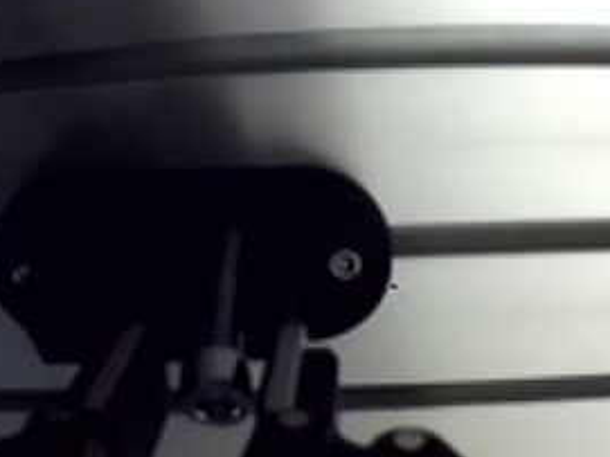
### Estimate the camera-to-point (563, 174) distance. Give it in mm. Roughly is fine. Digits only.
202

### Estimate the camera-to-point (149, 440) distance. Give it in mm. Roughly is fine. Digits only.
164

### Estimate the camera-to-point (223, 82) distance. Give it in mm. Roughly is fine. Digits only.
196

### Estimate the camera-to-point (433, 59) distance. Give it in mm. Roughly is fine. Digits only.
195

